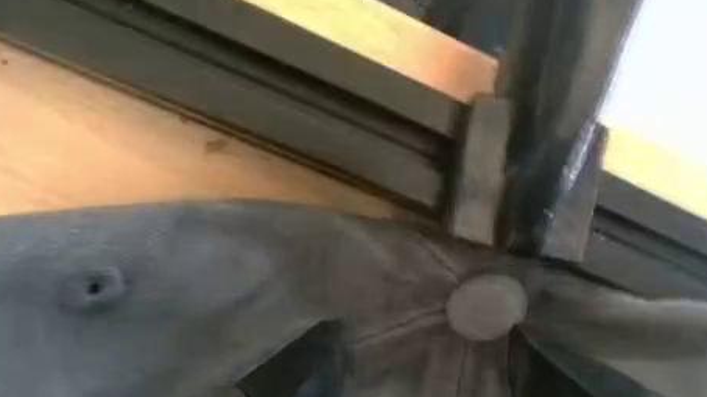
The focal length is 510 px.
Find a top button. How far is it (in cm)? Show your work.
Pixel: (485, 304)
Endpoints: (446, 307), (527, 307)
Size in the image = 527 - 446 = 81 px
Physical size ~ 1.9 cm
Distance from the camera = focal length * physical size / size in the image = 510 * 1.9 / 81 = 12.0 cm
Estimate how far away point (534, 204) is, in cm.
10.9
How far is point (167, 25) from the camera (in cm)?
10.4
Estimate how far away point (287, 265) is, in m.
0.12
